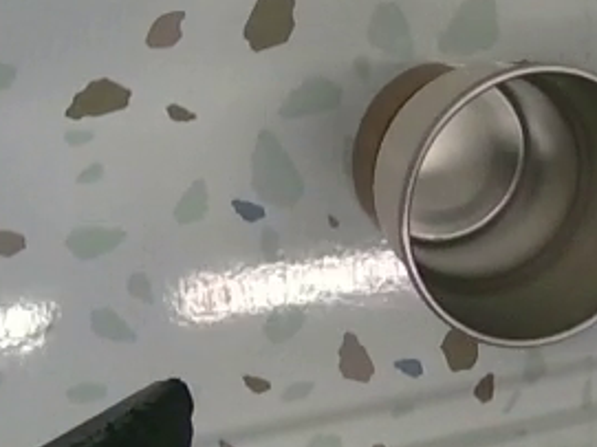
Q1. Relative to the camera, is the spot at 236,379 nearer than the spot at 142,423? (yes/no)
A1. No.

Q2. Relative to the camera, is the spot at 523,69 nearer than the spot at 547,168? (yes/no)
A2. Yes.

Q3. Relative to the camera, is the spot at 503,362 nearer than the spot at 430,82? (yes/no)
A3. No.

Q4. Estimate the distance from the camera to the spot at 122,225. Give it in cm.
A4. 28.9

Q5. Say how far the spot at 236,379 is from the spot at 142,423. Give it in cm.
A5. 18.0

